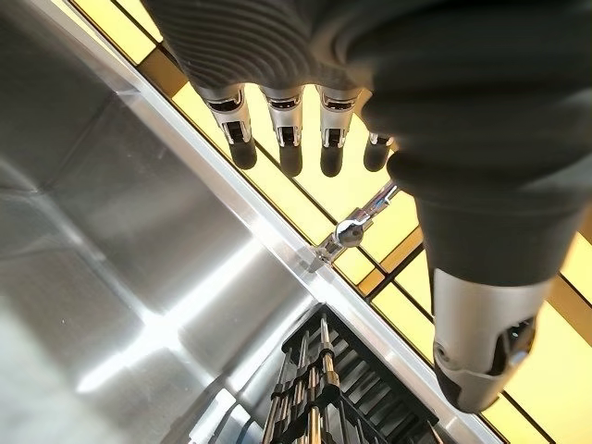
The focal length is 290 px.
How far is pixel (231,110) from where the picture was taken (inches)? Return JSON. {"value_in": 4.5}
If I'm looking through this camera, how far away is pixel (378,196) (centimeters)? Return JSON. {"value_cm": 36.8}
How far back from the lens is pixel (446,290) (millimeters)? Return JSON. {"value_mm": 66}
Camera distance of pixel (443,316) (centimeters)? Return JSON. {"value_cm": 7.2}
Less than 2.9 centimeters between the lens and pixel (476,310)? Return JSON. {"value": false}
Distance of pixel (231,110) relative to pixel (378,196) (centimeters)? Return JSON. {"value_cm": 28.2}
